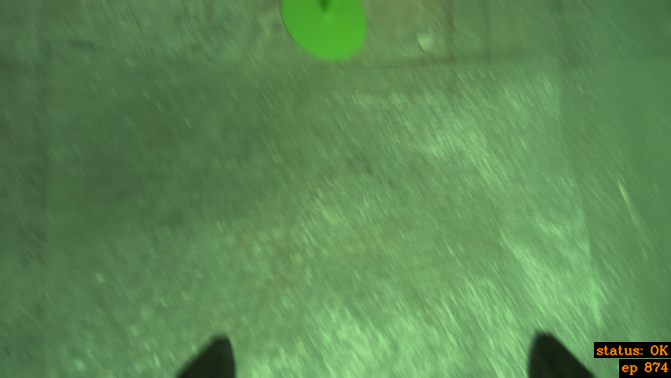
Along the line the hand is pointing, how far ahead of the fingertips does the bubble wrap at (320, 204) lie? Approx. 151 mm.
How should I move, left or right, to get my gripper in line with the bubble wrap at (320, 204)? Left.
